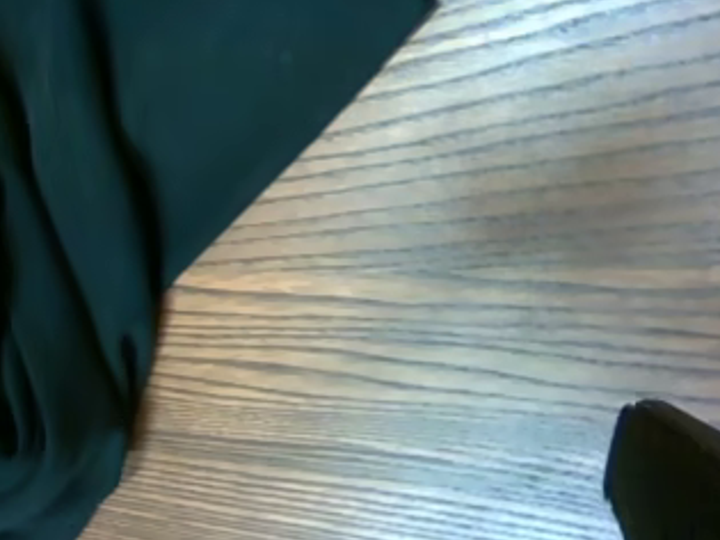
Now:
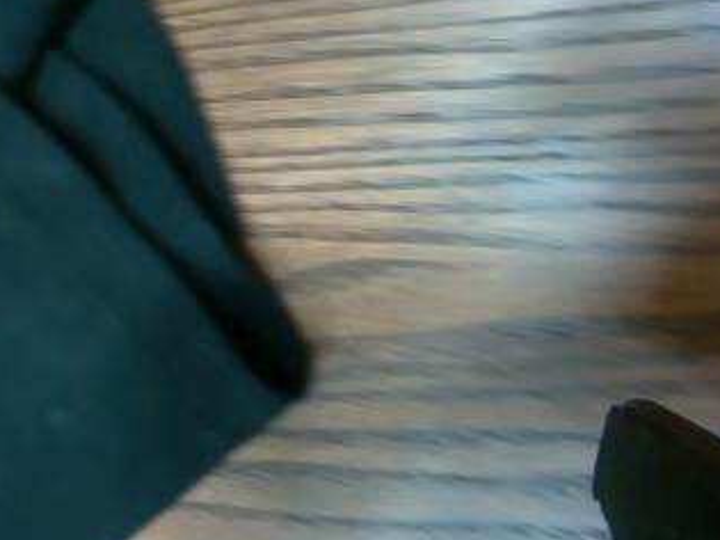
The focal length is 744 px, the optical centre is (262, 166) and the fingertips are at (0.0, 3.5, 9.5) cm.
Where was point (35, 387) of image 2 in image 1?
[270, 41]
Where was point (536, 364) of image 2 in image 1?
out of view
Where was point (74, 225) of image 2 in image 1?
out of view
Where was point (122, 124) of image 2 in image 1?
out of view
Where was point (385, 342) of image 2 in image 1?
out of view
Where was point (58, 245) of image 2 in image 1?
out of view
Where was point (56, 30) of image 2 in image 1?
out of view
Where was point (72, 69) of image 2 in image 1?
out of view
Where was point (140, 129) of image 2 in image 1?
out of view
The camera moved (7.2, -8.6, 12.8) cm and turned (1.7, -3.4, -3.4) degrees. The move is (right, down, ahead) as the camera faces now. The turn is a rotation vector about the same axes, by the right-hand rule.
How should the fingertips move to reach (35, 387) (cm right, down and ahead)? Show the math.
Match in image 1: (270, 41)
Lens distortion: small
With the camera's turn undone = (270, 41) rotated by (-1.7, 3.4, 3.4) degrees = (321, 65)
Disparity in y = 65 - 387 = -322 px
Pixels from centre = 65 - 166 = -101 px
Depth = (focal length × move down - pixels from centre × move ahead) / disparity = (744 × (-8.6) - (-101) × 12.8) / (-322) = (-6398.4 - (-1292.8)) / (-322) = -5105.6 / (-322) = 15.9 cm
Right of the camera = (x - centre x) × depth / focal length = (35 - 262) × 15.9 / 744 = -4.9 cm
Down from the camera = (y - centre y) × depth / focal length = (387 - 166) × 15.9 / 744 = 4.7 cm
Offset = (right, down, depth) - fingertips = (-4.9, 4.7, 15.9) - (0.0, 3.5, 9.5) = (-4.9, 1.2, 6.4) cm
Would the fingertips close on that exact spot? no
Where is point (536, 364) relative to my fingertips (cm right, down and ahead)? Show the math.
Match in image 1: out of view, so can't triangulate
Estimated depth ≈ 12.3 cm
Right of the camera = (x - centre x) × depth / focal length = (536 - 262) × 12.3 / 744 = 4.5 cm
Down from the camera = (y - centre y) × depth / focal length = (364 - 166) × 12.3 / 744 = 3.3 cm
Offset = (right, down, depth) - fingertips = (4.5, 3.3, 12.3) - (0.0, 3.5, 9.5) = (4.5, -0.2, 2.8) cm
Would the fingertips close on that exact spot? no
